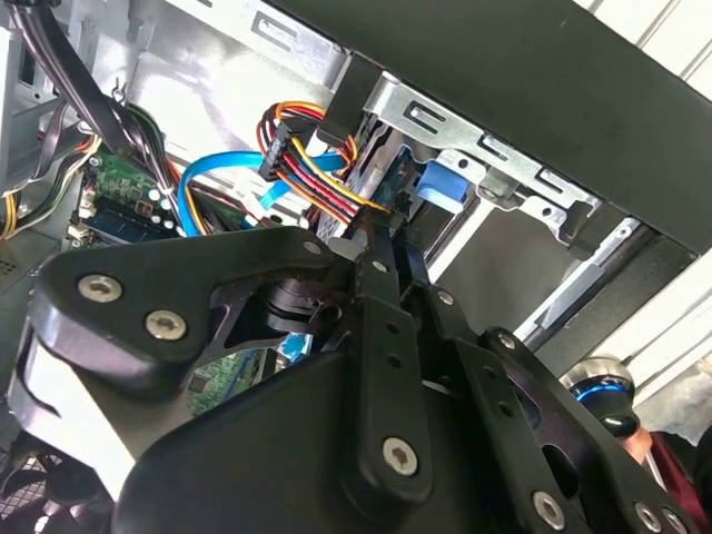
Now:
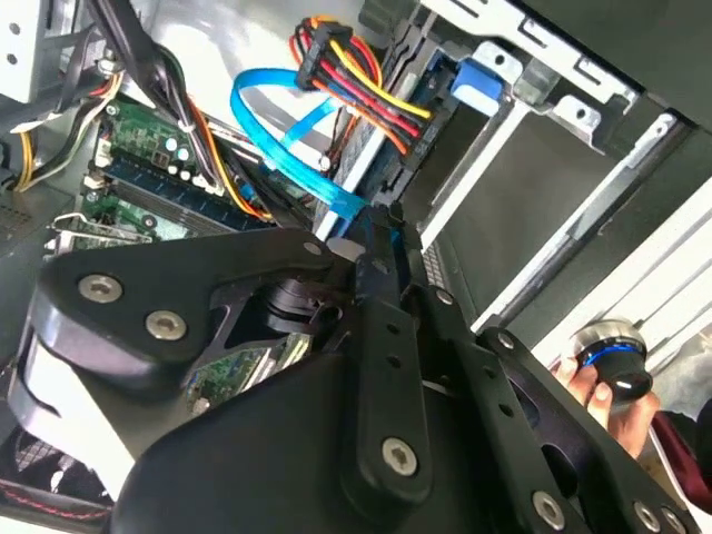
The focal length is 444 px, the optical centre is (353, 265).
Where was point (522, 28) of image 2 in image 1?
[482, 142]
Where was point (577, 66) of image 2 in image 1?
[539, 176]
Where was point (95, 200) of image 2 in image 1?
[80, 246]
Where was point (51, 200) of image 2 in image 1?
[37, 246]
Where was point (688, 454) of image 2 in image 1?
[682, 475]
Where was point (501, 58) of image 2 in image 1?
[464, 162]
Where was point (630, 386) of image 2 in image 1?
[620, 423]
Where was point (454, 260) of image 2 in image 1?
hidden
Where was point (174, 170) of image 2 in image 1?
[157, 220]
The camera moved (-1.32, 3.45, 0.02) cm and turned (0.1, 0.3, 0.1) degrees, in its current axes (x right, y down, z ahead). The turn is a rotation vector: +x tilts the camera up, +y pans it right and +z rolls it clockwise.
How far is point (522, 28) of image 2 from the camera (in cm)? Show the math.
Same point in image 1: (482, 142)
Lens distortion: small
Corrected for the turn = (482, 142) rotated by (-0.1, -0.3, -0.1) degrees = (479, 143)
Disparity in y = 143 - 28 = 115 px
Pixels from centre = 143 - 265 = -122 px
Depth = (focal length * move down - pixels from centre * move ahead) / disparity = (444 * 3.45 - (-122) * 0.02) / 115 = (1531.8 - (-2.44)) / 115 = 1534.24 / 115 = 13.3 cm
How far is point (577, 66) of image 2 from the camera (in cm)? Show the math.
Same point in image 1: (539, 176)
Lens distortion: small
Corrected for the turn = (539, 176) rotated by (-0.1, -0.3, -0.1) degrees = (536, 177)
Disparity in y = 177 - 66 = 111 px
Pixels from centre = 177 - 265 = -88 px
Depth = (focal length * move down - pixels from centre * move ahead) / disparity = (444 * 3.45 - (-88) * 0.02) / 111 = (1531.8 - (-1.76)) / 111 = 1533.56 / 111 = 13.8 cm
